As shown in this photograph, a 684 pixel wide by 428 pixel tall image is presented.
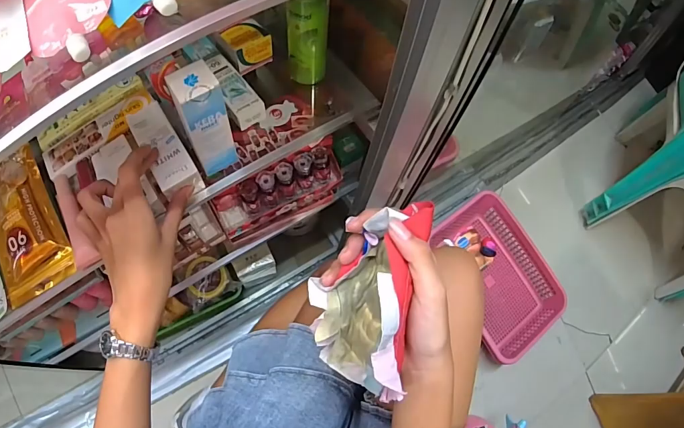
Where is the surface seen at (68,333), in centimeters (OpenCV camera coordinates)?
(-39.3, 16.8, 48.5)

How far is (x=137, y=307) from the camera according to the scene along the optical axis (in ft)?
0.975

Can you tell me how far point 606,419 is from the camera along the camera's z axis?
2.429 feet

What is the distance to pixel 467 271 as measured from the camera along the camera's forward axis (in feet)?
1.285

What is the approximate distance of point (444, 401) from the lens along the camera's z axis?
29.5 cm

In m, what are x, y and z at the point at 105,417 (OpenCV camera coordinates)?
(-0.200, 0.175, 0.281)

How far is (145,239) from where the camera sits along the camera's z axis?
29.7 cm

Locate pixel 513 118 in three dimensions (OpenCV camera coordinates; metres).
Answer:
(0.422, -0.236, 0.923)

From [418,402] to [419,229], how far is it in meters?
0.136

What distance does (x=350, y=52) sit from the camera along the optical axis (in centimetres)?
48.9

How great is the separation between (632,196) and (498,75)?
0.399 meters

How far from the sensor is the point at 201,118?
314 mm

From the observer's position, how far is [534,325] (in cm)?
78.4

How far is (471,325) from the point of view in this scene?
0.382 m
